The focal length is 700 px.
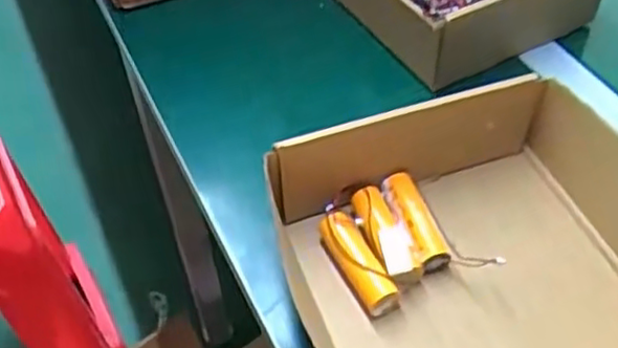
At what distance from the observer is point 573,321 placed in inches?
16.98

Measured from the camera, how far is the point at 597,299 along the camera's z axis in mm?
439

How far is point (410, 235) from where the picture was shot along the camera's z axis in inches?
17.94

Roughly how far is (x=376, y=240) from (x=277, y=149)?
0.284 ft

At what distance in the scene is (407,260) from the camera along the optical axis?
446mm

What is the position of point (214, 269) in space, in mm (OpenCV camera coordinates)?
(-152, 154, 1129)

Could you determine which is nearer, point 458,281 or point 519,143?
point 458,281

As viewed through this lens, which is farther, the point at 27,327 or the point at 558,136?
the point at 27,327

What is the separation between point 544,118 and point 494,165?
0.048m

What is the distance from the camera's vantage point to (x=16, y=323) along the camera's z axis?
83.4 centimetres

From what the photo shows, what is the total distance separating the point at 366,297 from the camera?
0.428 m

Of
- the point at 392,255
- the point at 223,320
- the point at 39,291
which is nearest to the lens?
the point at 392,255

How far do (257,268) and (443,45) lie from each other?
0.225 meters

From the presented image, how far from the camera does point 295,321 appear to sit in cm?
45.1

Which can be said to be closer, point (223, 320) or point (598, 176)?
point (598, 176)

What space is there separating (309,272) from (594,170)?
0.213m

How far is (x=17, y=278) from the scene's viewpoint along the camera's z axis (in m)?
0.795

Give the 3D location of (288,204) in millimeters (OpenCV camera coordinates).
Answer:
(-14, 21, 472)

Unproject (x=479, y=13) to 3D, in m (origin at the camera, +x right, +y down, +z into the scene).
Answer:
(0.129, -0.122, 0.533)

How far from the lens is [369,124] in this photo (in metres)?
0.452

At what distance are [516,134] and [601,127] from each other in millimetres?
58

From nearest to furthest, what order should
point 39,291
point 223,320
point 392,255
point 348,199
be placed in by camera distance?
1. point 392,255
2. point 348,199
3. point 39,291
4. point 223,320

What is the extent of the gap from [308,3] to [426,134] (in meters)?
0.264
